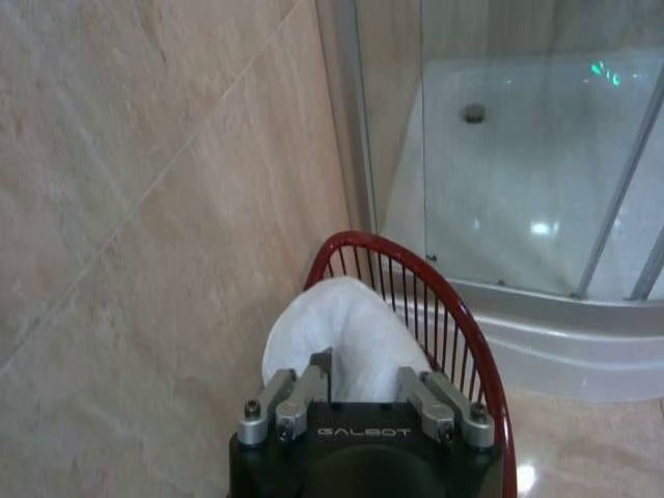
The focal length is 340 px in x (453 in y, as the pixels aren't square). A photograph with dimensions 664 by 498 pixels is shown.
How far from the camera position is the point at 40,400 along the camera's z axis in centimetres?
18.0

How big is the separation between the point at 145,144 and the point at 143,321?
0.091 metres

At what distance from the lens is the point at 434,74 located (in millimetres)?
470

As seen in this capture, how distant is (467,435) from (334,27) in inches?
17.20

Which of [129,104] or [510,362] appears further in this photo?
[510,362]

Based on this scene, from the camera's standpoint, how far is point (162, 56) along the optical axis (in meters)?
0.231

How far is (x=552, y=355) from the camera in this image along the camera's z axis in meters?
0.631

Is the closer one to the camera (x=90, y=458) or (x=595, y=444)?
(x=90, y=458)

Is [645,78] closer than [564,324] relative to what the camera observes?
Yes

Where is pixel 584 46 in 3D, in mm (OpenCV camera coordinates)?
(289, -179, 391)

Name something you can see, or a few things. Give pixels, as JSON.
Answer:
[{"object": "white towel", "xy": [342, 334]}]

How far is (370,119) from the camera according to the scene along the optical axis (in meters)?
0.536

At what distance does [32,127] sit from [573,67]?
512mm

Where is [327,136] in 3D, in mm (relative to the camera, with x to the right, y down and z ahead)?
(-13, -130, 509)

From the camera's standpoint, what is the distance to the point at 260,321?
15.01 inches

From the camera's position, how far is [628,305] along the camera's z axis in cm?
57.5

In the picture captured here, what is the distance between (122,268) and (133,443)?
0.314 ft

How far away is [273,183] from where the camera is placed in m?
0.382
